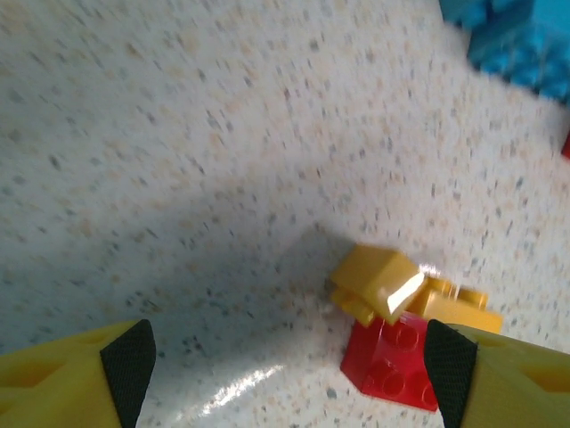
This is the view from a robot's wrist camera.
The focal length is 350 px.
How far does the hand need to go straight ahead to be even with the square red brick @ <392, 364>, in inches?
0.7 inches
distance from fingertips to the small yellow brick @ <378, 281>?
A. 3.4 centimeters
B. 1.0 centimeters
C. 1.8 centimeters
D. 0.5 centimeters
A.
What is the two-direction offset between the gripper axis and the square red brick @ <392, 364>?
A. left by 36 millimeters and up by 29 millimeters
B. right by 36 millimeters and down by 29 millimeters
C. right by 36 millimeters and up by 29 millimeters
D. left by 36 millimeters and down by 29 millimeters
B.
